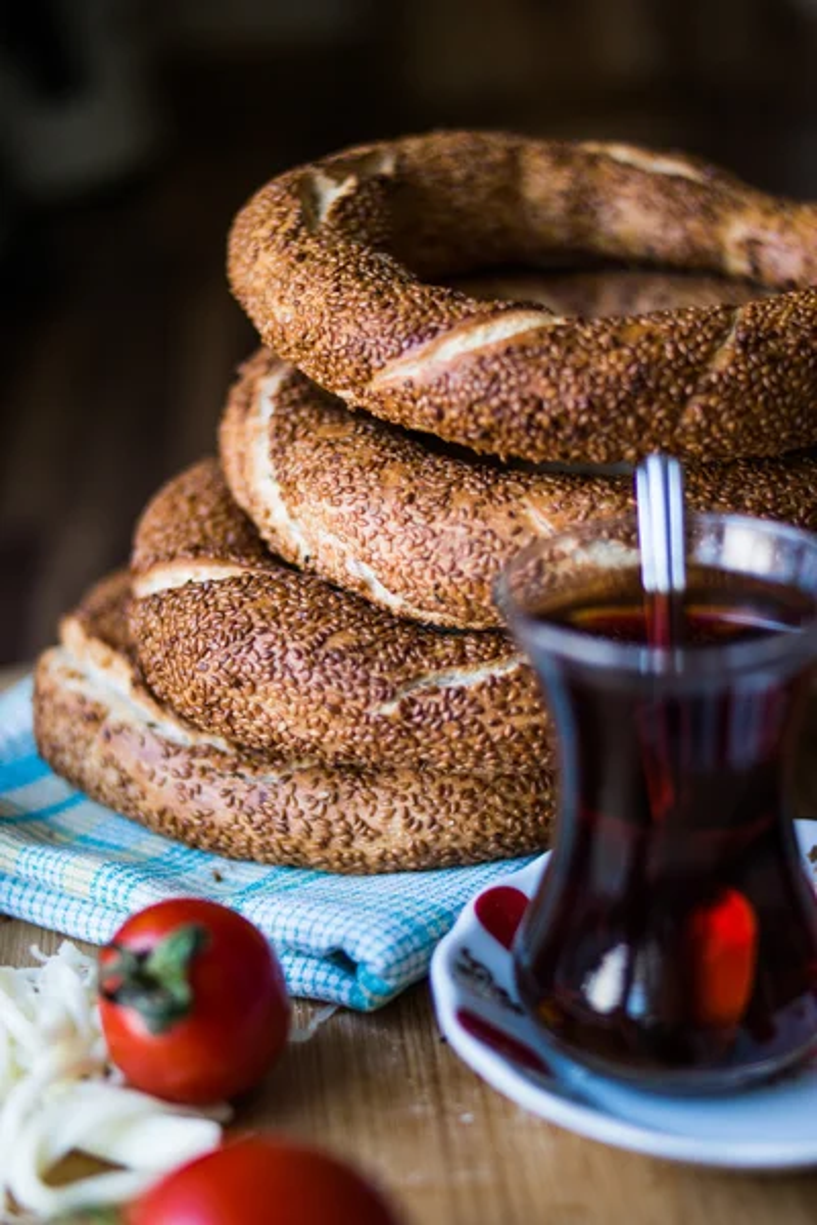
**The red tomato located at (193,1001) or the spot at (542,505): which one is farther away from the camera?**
The spot at (542,505).

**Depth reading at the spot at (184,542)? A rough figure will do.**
Depth: 0.53 meters.

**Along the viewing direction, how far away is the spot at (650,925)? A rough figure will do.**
Roughly 0.40 meters.

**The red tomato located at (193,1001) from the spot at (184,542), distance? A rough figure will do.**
Roughly 0.14 meters in a straight line.

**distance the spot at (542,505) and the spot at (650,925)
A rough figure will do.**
The distance is about 0.10 meters.

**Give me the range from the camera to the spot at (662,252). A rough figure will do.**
About 0.56 meters.

